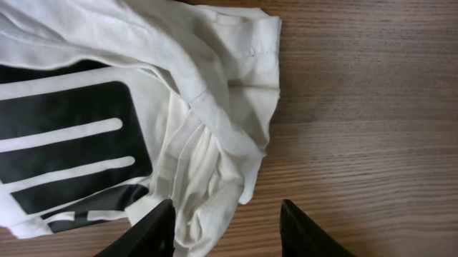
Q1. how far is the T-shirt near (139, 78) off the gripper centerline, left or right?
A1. 6.7 cm to the left

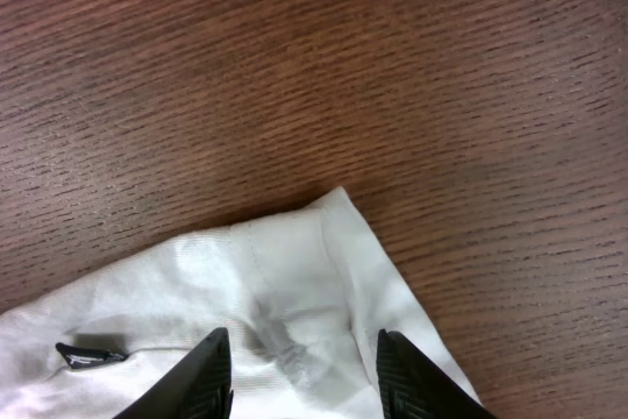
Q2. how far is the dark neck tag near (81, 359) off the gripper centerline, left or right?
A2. 7.5 cm to the left

